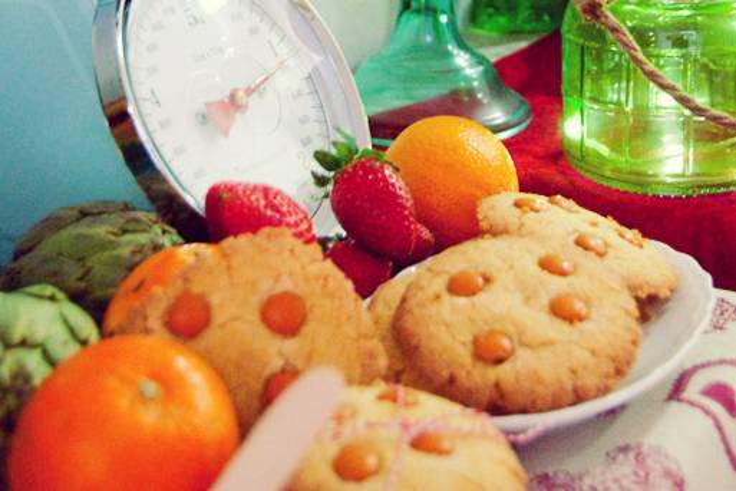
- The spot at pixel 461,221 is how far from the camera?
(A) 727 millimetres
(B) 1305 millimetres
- A
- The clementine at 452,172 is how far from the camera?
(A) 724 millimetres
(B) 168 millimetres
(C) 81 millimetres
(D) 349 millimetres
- A
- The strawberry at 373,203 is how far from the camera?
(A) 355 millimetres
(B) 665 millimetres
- B
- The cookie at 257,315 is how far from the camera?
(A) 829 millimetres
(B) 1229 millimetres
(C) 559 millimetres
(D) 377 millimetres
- C
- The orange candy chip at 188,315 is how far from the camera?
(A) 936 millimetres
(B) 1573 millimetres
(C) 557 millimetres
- C
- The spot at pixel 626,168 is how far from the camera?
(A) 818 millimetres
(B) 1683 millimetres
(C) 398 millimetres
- A
